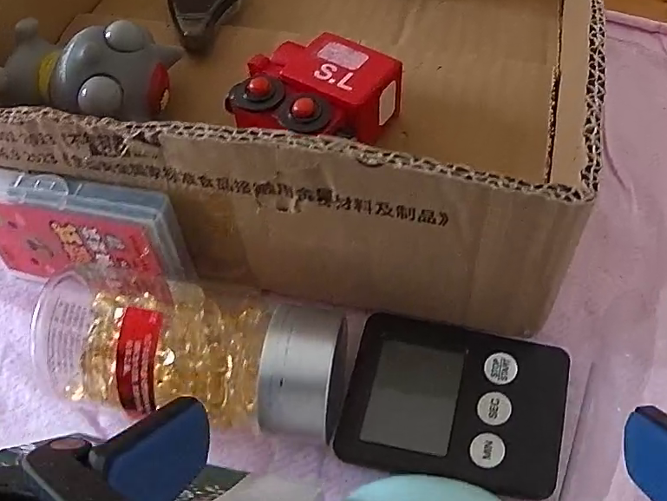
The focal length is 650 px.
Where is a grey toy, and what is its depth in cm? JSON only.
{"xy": [110, 71], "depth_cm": 21.6}
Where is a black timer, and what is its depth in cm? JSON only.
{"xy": [442, 400], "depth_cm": 19.8}
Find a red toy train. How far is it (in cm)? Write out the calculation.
Pixel: (332, 87)
Edges: (249, 75), (401, 94)
Size in the image = √((401 - 249)² + (94 - 75)²) = 153 px
True size ≈ 5.6 cm
Depth = focal length · true size / size in the image = 650 · 5.6 / 153 = 23.8 cm
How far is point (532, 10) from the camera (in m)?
0.310
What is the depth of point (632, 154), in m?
0.276
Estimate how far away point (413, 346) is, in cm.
20.8
